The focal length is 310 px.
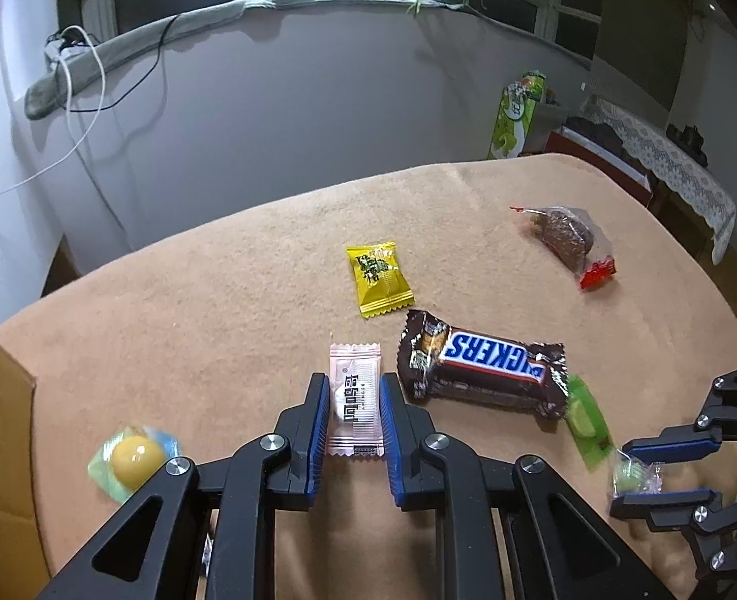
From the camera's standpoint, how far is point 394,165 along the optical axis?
69.5 cm

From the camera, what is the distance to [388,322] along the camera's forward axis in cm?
15.2

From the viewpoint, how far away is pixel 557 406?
0.111 metres

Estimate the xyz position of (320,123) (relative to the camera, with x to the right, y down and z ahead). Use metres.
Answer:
(-0.090, -0.347, 0.540)

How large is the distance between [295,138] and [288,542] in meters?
0.618

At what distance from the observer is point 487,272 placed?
0.178m

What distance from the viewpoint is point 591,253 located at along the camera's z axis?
6.85 inches

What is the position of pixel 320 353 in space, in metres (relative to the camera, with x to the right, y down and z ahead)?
(-0.021, 0.024, 0.139)

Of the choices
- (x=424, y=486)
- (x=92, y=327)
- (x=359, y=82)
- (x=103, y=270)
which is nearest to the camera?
(x=424, y=486)

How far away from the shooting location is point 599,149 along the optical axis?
1.986ft

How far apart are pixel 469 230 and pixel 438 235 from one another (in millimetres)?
26

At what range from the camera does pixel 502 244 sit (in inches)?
7.72

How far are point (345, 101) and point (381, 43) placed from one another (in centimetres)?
14.7

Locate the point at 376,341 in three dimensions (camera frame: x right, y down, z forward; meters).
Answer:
(0.004, 0.019, 0.145)

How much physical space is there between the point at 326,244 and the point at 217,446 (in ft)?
0.417

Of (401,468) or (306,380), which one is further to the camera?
(306,380)

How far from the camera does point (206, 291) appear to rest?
0.516 ft

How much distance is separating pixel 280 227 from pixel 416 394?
0.442 feet

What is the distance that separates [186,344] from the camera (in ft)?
0.446

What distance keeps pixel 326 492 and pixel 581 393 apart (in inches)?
5.08

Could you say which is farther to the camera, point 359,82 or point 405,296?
point 359,82

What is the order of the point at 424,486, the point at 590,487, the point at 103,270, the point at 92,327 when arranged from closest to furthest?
the point at 424,486, the point at 590,487, the point at 92,327, the point at 103,270

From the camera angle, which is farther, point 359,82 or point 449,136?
point 449,136
